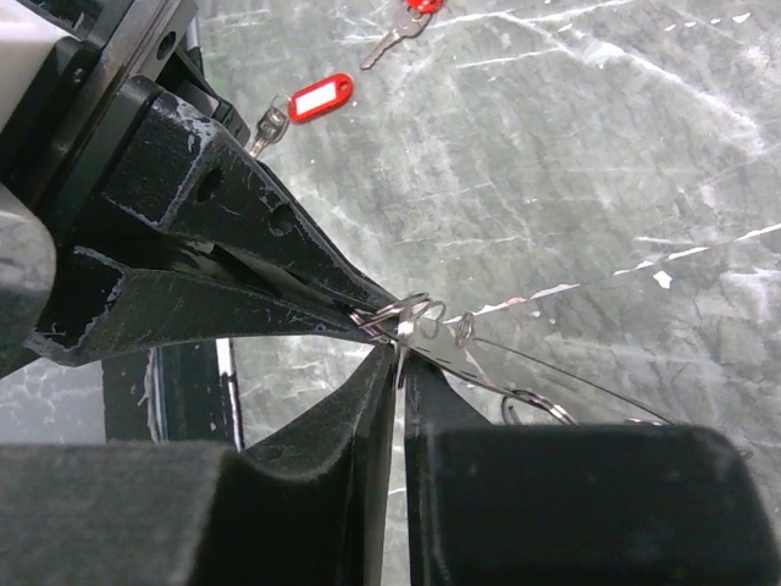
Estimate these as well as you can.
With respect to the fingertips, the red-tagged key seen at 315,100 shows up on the left side of the frame.
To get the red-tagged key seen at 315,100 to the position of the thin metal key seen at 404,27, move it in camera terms 5.8 cm to the right, 3.9 cm up and 1.6 cm back.
